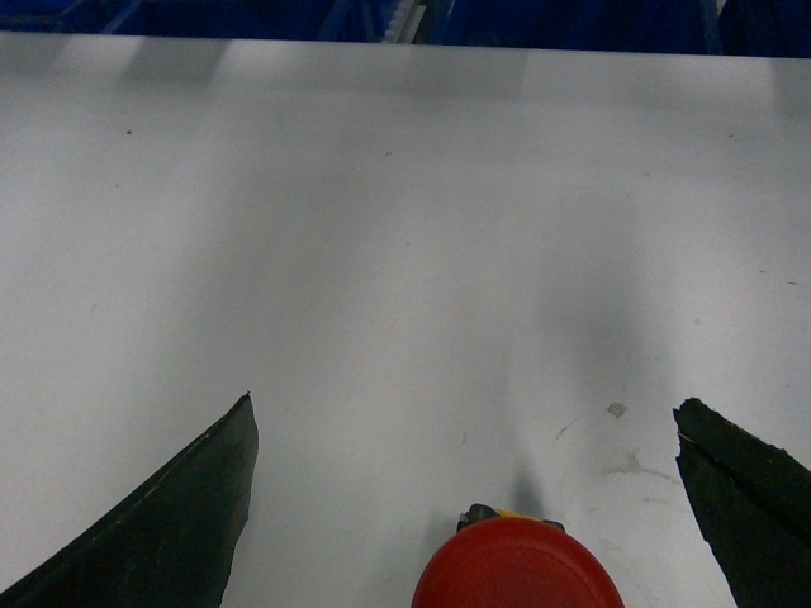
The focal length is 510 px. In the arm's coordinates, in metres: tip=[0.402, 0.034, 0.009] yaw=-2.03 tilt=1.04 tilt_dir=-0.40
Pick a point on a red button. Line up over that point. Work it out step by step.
Red button: pixel (517, 568)
Going straight down, the gripper lands at: (471, 488)
Error right in the image ≈ 0.008 m
Error up in the image ≈ -0.025 m
Image right, in the arm's axes = (cos(yaw), sin(yaw)) = (cos(-2.03), sin(-2.03)) = (-0.443, -0.896)
Image up, in the arm's axes = (-sin(yaw), cos(yaw)) = (0.896, -0.443)
Move = error right × image right + error up × image up = 0.008 × (-0.443, -0.896) + (-0.025) × (0.896, -0.443) = (-0.026, 0.004) m
Goal = tip + move = (0.402, 0.034) + (-0.026, 0.004) = (0.376, 0.038) m
Distance to move = √((-0.026)² + 0.004²) = 0.026 m
Lined up to begin with (within 0.02 m)? 0.026 ≥ 0.02, so no
